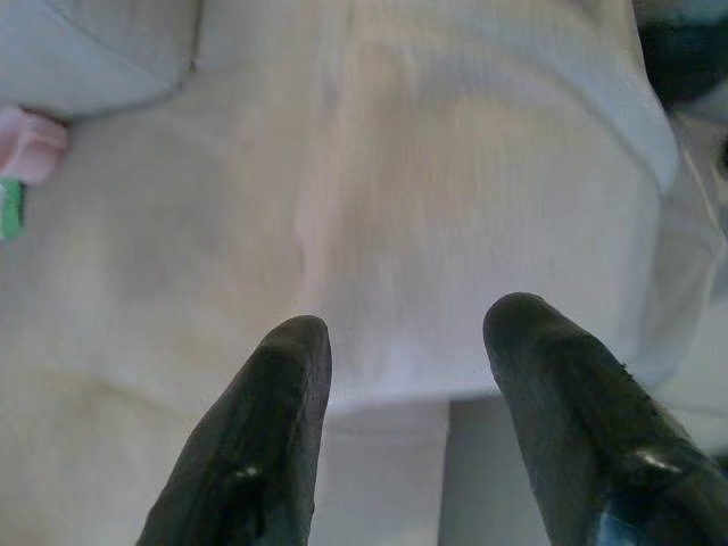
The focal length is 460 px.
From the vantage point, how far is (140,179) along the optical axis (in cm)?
39.5

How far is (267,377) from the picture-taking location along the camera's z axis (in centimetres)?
7.0

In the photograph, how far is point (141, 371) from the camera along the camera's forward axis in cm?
37.7

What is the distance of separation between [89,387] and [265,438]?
0.43m

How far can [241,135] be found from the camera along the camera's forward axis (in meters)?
0.34

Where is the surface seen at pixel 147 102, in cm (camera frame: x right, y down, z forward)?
(-18.7, -15.3, 40.1)

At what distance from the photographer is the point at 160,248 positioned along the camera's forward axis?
0.38m

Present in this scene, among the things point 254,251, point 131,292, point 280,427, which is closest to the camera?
point 280,427

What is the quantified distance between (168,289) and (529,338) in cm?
33.8

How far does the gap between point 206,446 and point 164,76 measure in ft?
1.28

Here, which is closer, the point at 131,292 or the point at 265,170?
the point at 265,170

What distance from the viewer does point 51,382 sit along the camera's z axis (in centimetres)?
44.3

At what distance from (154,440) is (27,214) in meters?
0.30

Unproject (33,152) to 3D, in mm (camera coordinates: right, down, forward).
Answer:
(-319, -121, 447)

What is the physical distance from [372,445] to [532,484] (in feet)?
0.68

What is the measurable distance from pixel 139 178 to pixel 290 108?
165 millimetres

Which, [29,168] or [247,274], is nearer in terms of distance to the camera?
[247,274]

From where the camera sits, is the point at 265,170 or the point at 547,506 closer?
the point at 547,506

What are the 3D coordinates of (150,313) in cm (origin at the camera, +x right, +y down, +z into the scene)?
(-17.1, 3.0, 37.6)

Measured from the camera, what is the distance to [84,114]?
0.45 meters

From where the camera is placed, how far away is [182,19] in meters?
0.37

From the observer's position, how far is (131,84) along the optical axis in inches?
14.88

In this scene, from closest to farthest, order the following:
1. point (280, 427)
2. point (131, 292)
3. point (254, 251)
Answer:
point (280, 427)
point (254, 251)
point (131, 292)
